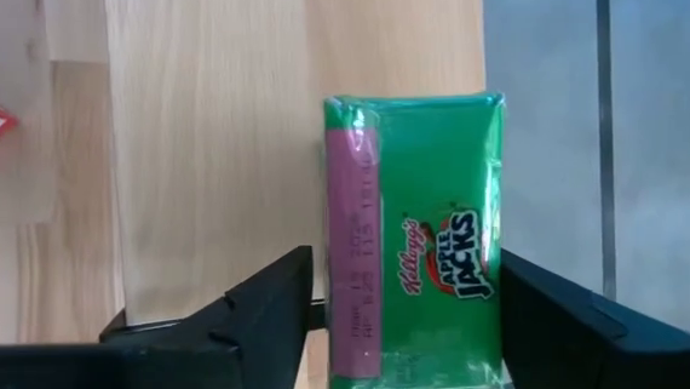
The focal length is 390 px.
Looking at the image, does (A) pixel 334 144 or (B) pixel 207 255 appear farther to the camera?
(B) pixel 207 255

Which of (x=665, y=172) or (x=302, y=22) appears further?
(x=665, y=172)

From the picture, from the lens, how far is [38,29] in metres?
0.29

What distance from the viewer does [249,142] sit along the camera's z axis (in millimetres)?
194

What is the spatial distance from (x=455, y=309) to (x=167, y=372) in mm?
64

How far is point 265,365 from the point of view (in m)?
0.07

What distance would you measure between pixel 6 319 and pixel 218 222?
224mm

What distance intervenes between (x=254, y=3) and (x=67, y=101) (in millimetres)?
196

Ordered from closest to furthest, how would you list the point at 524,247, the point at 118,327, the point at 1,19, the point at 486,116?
the point at 486,116
the point at 118,327
the point at 1,19
the point at 524,247

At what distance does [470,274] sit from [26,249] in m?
0.33

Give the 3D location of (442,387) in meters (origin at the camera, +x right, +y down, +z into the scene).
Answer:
(0.023, 0.044, 0.089)

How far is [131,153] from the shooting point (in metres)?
0.18

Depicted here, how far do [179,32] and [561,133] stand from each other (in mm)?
1629

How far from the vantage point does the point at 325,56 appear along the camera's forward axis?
7.97 inches

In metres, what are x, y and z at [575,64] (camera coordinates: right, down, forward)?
(0.926, -0.520, 1.520)

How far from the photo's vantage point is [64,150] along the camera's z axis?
30.0 centimetres

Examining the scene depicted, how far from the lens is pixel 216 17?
0.19 metres

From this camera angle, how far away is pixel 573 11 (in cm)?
150.8

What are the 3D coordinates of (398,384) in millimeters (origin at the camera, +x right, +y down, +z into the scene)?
(12, 44, 90)

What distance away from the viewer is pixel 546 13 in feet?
4.83

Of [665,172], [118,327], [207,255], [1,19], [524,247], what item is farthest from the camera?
[665,172]

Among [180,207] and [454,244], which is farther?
[180,207]
